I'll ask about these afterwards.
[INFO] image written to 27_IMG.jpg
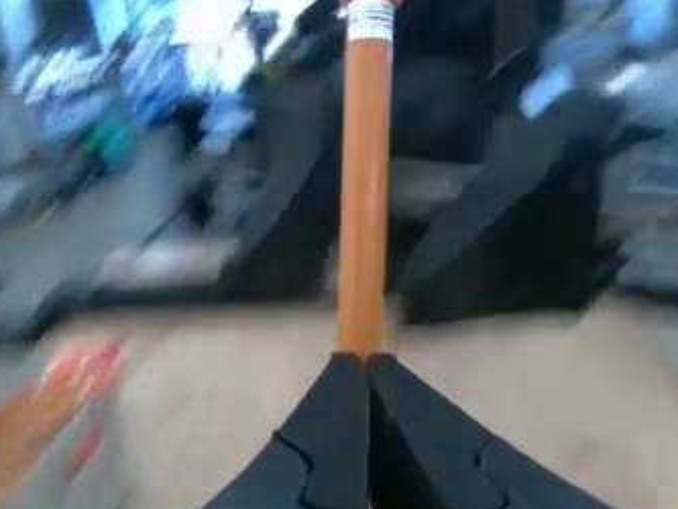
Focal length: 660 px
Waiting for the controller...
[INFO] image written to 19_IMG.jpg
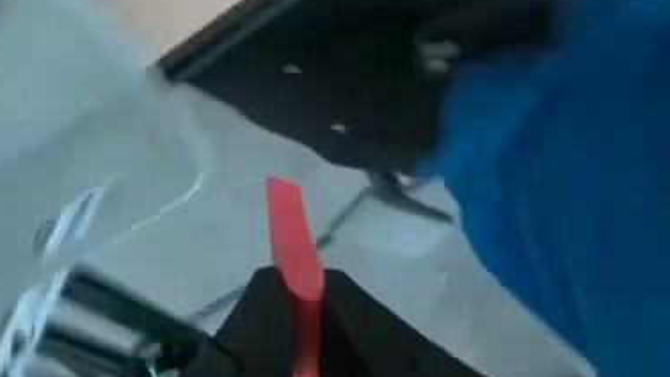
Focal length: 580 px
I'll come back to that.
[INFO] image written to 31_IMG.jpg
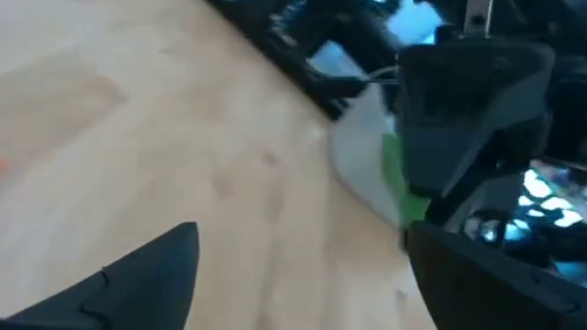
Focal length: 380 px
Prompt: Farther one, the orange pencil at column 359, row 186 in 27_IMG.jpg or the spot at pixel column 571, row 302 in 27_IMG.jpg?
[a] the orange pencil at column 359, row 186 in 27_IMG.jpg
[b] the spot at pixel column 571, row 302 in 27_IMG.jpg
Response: b

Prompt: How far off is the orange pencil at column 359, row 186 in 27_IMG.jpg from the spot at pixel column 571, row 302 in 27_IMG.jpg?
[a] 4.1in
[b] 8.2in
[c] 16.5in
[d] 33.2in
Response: a

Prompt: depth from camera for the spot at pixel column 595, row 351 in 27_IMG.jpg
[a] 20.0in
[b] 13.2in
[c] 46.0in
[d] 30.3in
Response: a

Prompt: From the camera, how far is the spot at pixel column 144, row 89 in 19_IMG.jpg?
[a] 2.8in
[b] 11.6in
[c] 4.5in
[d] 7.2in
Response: b

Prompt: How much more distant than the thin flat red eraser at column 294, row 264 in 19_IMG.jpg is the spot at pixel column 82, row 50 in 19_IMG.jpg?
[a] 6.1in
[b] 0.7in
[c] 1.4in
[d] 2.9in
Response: a

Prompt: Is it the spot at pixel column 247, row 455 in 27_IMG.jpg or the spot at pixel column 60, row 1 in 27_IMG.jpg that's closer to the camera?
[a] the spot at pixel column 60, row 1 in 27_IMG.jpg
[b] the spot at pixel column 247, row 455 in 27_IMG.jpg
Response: b

